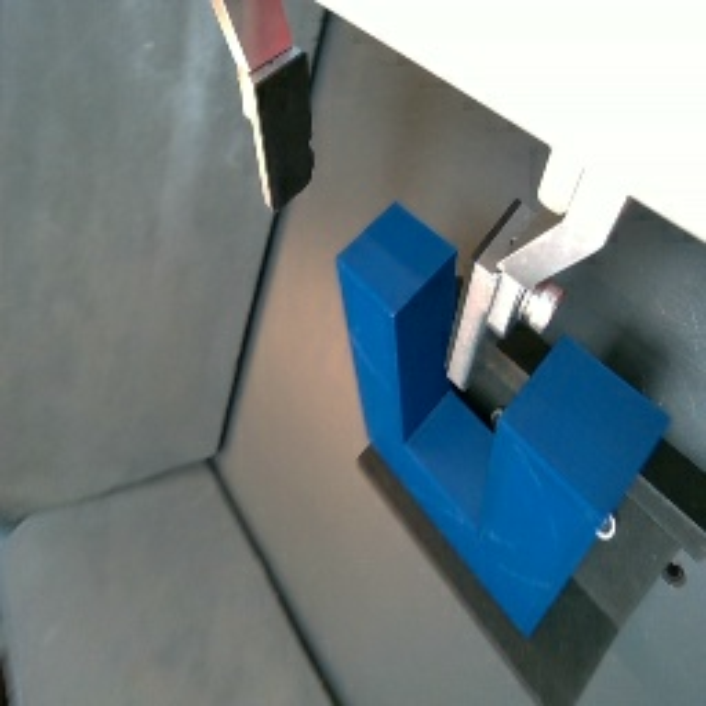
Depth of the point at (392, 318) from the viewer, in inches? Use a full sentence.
Along the camera's viewing axis, the point at (392, 318) is 5.4in out.
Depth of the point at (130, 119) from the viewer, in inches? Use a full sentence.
Along the camera's viewing axis, the point at (130, 119) is 11.5in out.
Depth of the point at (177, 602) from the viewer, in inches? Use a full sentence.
Along the camera's viewing axis, the point at (177, 602) is 13.7in out.
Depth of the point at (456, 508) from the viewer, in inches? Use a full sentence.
Along the camera's viewing axis, the point at (456, 508) is 6.7in out.
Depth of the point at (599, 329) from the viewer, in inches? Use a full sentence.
Along the camera's viewing axis, the point at (599, 329) is 7.1in out.
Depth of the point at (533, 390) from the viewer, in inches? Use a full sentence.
Along the camera's viewing axis, the point at (533, 390) is 4.6in out.
